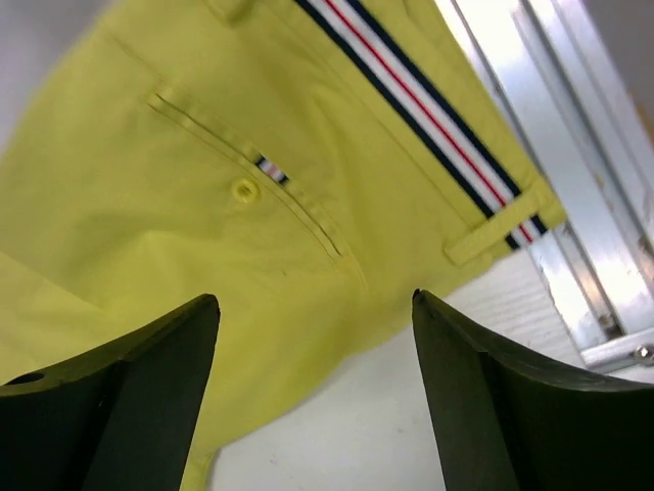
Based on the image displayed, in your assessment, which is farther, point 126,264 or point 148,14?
point 126,264

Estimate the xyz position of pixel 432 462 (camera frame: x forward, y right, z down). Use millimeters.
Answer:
(258, 67, 138)

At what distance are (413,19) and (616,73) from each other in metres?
0.10

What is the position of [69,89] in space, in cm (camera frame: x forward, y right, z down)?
(18.5, -12.0, -7.4)

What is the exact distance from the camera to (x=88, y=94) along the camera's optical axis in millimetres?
188

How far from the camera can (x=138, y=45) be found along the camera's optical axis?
0.594 feet

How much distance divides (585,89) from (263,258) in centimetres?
19.8

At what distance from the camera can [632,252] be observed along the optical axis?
21.3cm

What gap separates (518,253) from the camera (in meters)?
0.22

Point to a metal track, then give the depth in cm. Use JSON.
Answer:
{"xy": [572, 184], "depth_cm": 21.2}

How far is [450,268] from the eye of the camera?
0.23m

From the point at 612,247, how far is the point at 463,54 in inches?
5.06

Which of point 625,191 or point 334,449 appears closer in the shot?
point 625,191

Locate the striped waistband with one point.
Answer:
[429,101]

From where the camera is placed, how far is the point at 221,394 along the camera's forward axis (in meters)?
0.27

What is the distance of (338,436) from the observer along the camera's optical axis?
27.7 cm

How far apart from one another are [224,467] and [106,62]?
29.1 cm

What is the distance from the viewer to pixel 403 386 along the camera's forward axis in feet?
0.83

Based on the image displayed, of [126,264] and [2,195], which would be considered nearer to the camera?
[2,195]
